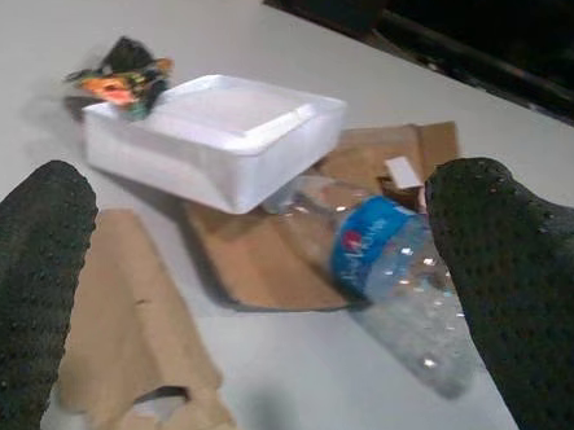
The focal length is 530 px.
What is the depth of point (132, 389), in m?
0.180
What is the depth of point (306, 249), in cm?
28.1
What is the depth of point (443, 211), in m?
0.097
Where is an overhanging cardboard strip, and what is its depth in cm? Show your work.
Location: (134, 345)
Edge pixels: (59, 392), (194, 326)
Apparent span = sqrt((194 - 59)^2 + (392 - 326)^2) = 150 px
True span ≈ 5.7 cm
Distance from the camera = focal length * true span / apparent span = 530 * 5.7 / 150 = 20.1 cm
